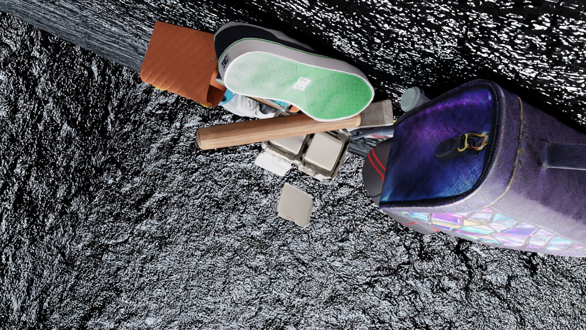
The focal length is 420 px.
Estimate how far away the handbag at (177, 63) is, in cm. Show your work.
Opposite edges: (142, 63), (225, 89)
Actual size: about 14.8 cm
Apparent size = sqrt((225 - 142)^2 + (89 - 63)^2) = 87 px
Depth = focal length * actual size / apparent size = 420 * 14.8 / 87 = 71.4 cm
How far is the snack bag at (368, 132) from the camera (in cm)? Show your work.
Opposite edges: (351, 134), (392, 131)
Actual size: about 9.1 cm
Apparent size = sqrt((392 - 351)^2 + (134 - 131)^2) = 41 px
Depth = focal length * actual size / apparent size = 420 * 9.1 / 41 = 93.2 cm
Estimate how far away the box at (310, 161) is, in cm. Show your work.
Opposite edges: (302, 134), (302, 227)
Actual size: about 16.9 cm
Apparent size = 227 - 134 = 93 px
Depth = focal length * actual size / apparent size = 420 * 16.9 / 93 = 76.3 cm
